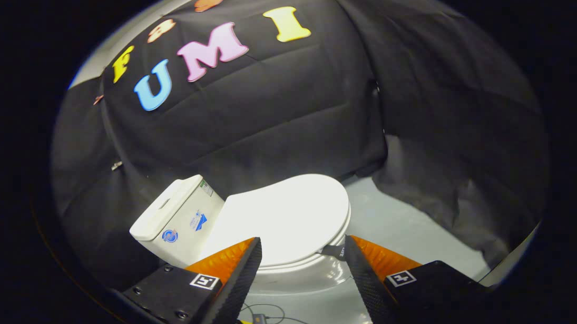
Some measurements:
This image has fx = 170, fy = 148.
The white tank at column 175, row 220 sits 41.1 cm from the camera.
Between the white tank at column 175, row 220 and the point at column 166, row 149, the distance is 79.7 cm.
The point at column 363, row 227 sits 91.3 cm from the camera.
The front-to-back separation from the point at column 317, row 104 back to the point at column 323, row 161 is 19.0 cm.
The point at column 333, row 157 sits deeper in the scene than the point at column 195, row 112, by 19.8 cm.
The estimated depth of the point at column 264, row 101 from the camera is 85.6 cm.
